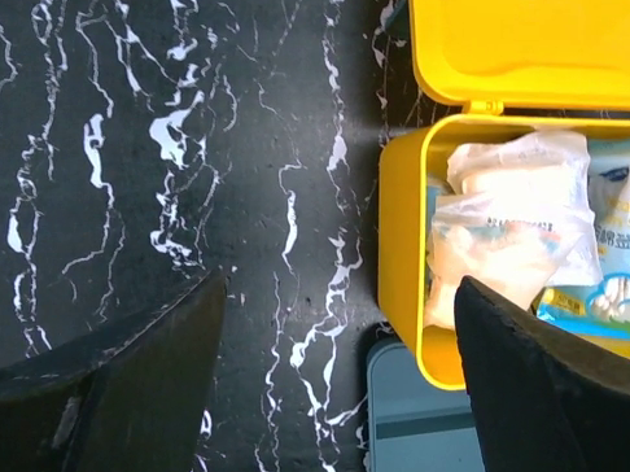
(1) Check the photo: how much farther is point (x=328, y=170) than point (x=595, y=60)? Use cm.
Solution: Roughly 7.8 centimeters farther from the camera.
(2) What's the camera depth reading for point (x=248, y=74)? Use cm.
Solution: Around 37.7 centimeters.
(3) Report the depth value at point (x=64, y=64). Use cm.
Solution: Looks like 36.2 centimeters.
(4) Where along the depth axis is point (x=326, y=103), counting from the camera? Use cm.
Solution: Roughly 38.5 centimeters from the viewpoint.
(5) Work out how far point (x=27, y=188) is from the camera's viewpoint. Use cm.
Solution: It's about 37.2 centimeters away.
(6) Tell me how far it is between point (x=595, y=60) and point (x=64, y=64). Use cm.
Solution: 36.3 centimeters or so.
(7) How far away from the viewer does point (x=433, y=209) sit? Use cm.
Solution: It's roughly 35.8 centimeters from the lens.
